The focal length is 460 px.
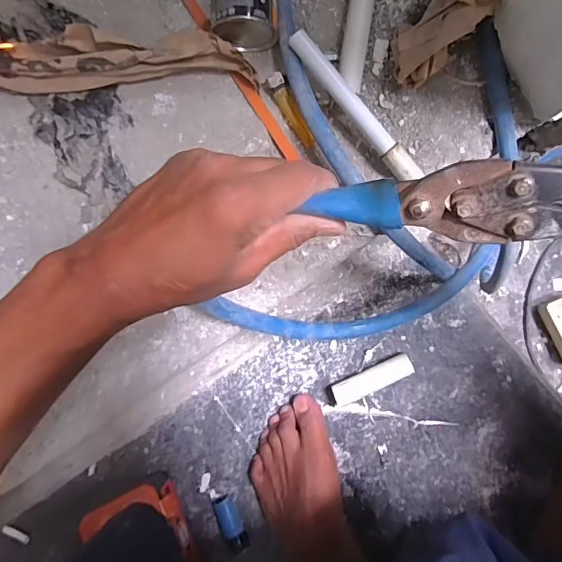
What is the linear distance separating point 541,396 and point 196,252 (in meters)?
0.521

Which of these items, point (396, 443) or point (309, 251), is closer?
point (309, 251)

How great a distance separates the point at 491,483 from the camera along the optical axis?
1.911ft

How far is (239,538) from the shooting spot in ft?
1.951

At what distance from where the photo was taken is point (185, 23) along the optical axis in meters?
0.466

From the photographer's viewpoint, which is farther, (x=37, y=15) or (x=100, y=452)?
(x=100, y=452)

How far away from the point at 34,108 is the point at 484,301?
710 mm

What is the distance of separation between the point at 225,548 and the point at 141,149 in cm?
45.6

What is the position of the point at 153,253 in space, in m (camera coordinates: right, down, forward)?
(-0.063, -0.017, 0.241)

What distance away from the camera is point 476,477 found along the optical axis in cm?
58.5

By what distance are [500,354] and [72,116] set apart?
55.9 centimetres

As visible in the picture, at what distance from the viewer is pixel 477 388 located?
0.583 metres

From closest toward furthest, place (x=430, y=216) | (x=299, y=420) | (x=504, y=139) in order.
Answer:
(x=430, y=216), (x=504, y=139), (x=299, y=420)

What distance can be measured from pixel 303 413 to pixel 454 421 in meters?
0.187

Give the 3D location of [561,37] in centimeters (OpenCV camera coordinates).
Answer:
(23.7, -20.4, 32.9)

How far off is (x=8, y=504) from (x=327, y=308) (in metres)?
0.427

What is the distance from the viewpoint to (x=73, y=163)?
46.6 cm

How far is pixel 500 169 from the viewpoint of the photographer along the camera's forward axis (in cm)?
21.8

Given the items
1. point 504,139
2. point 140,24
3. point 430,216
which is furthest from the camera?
point 140,24

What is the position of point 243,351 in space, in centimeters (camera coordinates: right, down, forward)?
(-4.3, 8.0, 60.8)

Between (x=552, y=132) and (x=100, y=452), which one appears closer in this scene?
(x=552, y=132)

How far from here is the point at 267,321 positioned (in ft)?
1.531

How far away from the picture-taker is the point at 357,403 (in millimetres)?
596
